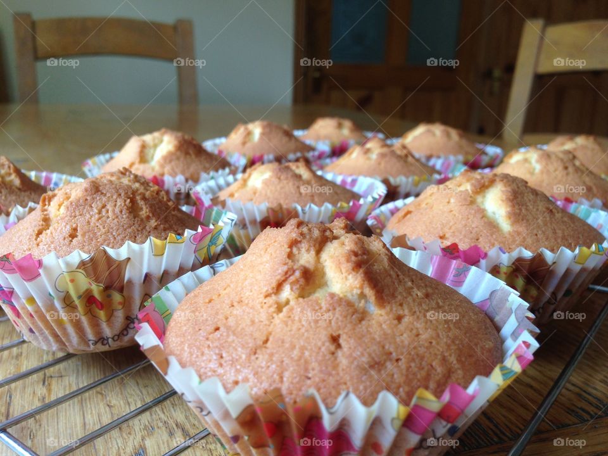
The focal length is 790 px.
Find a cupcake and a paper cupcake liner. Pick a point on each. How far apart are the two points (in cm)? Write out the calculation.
Cupcake: pixel (289, 199), depth: about 27.5 cm
Paper cupcake liner: pixel (281, 215), depth: about 27.0 cm
Gap in the image plane: about 0.6 cm
Depth gap = 27.5 - 27.0 = 0.5 cm
Distance = sqrt(gap in the image plane^2 + depth gap^2) = sqrt(0.6^2 + 0.5^2) = 0.8 cm
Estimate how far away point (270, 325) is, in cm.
18.8
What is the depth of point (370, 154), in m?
0.330
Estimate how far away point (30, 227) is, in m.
0.223
